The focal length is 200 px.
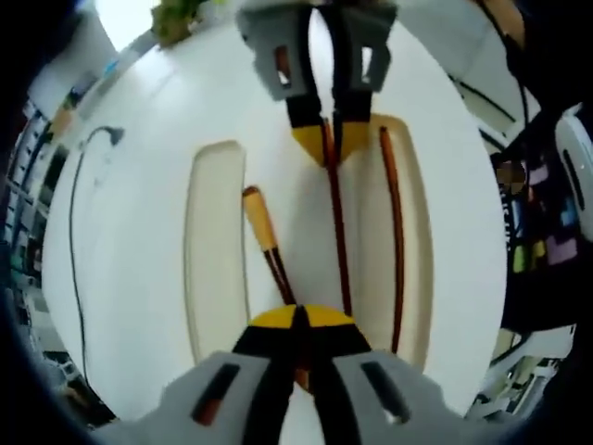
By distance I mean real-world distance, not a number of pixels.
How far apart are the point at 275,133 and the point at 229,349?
0.195m

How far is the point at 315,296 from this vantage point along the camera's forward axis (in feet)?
0.425

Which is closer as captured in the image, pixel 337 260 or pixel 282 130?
pixel 337 260

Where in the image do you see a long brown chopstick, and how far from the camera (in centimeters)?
(338, 232), 14.1 centimeters

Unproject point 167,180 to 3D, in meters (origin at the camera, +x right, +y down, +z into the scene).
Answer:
(-0.143, -0.042, 0.168)

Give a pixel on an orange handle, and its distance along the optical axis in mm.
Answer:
[259,218], 143 mm

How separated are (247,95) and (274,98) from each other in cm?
13.5

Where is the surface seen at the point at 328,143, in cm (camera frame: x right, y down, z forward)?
(2.3, -6.5, 15.5)

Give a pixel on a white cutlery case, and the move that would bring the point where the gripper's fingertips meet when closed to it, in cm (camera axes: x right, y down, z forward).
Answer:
(148, 278), offset (-14.5, 0.6, 1.4)

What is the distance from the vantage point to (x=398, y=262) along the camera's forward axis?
0.428ft

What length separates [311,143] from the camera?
5.11 inches

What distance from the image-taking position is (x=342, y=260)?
135 millimetres

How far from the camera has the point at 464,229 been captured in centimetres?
13.5

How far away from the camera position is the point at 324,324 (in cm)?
8.0

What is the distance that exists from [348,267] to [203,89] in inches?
11.93

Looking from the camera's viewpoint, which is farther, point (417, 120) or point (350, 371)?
point (417, 120)

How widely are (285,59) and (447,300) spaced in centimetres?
20.9

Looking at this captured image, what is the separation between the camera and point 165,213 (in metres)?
0.156

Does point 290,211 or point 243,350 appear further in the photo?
point 290,211

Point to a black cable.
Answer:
(72,251)

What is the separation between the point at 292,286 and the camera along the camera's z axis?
13.3cm
